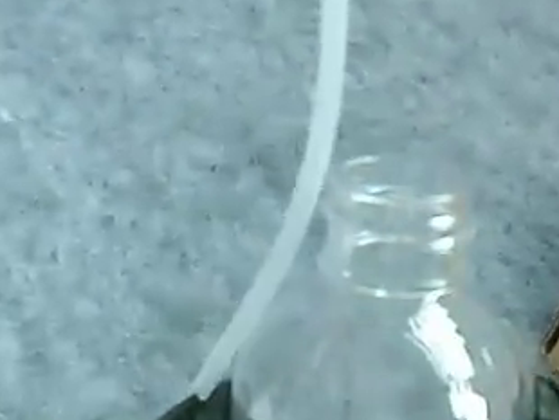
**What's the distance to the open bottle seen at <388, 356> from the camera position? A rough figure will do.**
0.12 meters, roughly.

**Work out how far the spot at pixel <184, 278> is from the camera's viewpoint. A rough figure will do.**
0.23 meters, roughly.

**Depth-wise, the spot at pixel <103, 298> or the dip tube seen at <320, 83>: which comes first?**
Looks like the spot at pixel <103, 298>.

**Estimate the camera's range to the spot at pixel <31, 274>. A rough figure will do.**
Approximately 0.23 meters.

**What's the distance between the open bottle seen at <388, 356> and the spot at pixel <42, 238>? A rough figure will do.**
~0.14 meters

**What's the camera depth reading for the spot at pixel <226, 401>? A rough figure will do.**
The depth is 0.12 meters.

